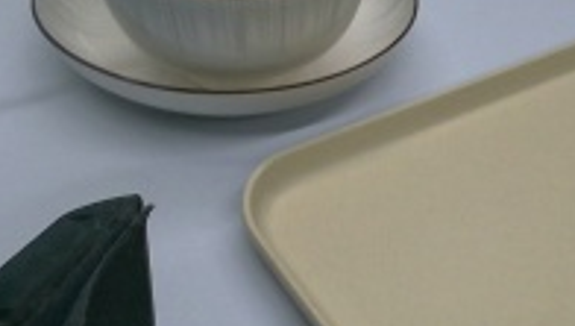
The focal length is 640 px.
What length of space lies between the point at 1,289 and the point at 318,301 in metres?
0.149

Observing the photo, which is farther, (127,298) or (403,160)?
(403,160)

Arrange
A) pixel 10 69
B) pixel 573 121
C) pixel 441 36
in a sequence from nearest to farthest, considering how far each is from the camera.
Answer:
pixel 573 121, pixel 10 69, pixel 441 36

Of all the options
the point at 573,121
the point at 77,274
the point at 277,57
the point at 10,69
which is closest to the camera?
the point at 77,274

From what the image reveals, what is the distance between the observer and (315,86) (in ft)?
0.848

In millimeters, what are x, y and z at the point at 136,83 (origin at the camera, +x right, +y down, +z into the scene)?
(-58, -30, 254)

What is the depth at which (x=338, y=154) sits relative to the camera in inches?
10.21

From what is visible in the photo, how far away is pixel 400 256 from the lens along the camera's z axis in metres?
0.227

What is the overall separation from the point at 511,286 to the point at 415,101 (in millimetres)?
94

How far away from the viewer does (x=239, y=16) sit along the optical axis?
0.232 meters

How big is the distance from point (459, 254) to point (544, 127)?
9.1 centimetres

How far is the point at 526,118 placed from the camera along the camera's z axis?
28.6cm

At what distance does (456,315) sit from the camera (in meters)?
0.207

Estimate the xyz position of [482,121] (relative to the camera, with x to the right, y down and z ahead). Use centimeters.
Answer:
(8.9, -1.8, 28.5)

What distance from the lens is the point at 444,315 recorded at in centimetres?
20.7

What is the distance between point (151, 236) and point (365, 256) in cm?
7.9

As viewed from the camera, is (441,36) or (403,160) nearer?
(403,160)

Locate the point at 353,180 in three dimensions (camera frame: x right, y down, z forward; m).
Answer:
(0.027, 0.007, 0.256)

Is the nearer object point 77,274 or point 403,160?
point 77,274

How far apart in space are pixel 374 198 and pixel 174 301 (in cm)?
8.6

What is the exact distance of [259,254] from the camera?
22.1cm

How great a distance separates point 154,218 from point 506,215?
13.5 cm

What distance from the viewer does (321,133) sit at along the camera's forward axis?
11.17 inches
